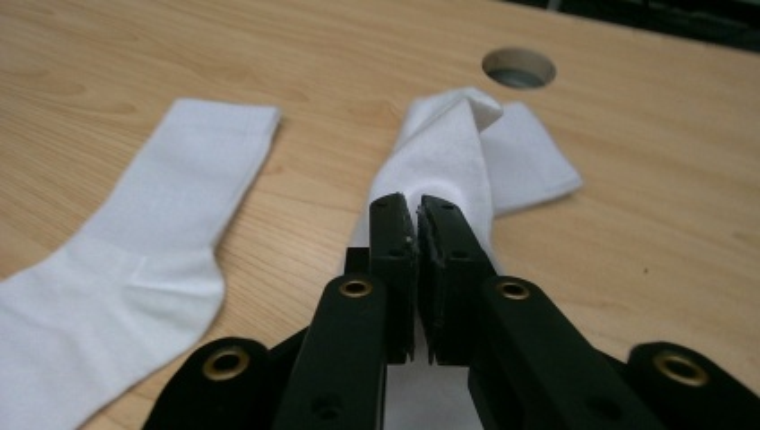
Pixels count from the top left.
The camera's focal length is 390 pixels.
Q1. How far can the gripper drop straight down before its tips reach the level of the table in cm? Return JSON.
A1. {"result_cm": 6.2}

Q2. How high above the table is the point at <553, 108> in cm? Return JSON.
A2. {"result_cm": 0.0}

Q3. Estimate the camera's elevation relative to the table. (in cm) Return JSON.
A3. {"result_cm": 15.7}

